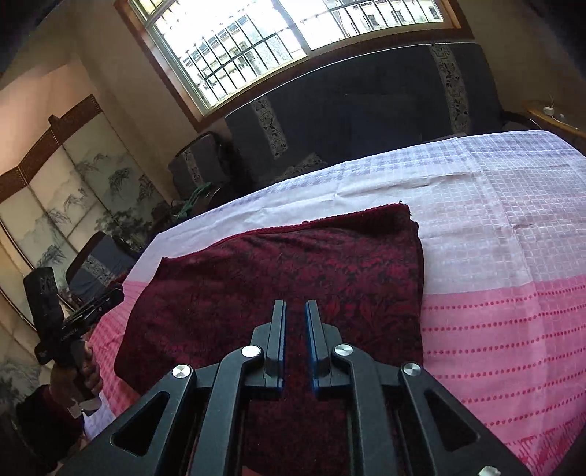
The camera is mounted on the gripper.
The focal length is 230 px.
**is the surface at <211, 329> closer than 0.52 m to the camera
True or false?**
True

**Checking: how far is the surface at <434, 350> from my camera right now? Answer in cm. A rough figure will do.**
14 cm

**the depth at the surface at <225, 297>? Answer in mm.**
228 mm

